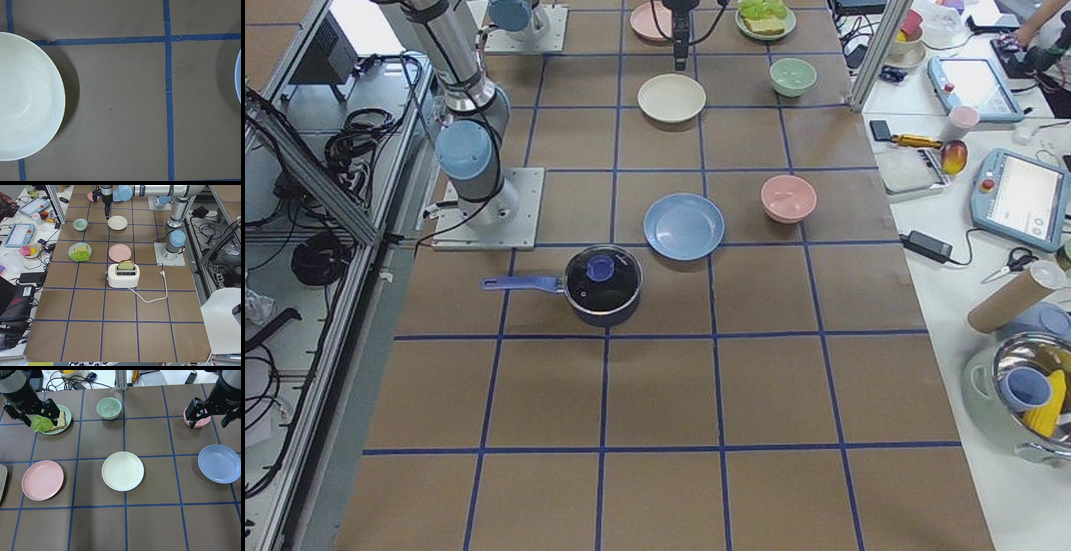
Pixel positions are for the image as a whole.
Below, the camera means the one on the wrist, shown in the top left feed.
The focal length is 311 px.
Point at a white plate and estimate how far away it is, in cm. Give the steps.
Pixel: (5, 95)
Edges: (8, 33), (8, 160)
Size in the image = 160 - 33 = 127 px
True size ~ 20.1 cm
Depth = focal length * true size / size in the image = 311 * 20.1 / 127 = 49.2 cm
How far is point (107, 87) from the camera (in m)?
0.501
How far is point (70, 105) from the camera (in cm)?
50.4
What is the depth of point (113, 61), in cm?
49.6
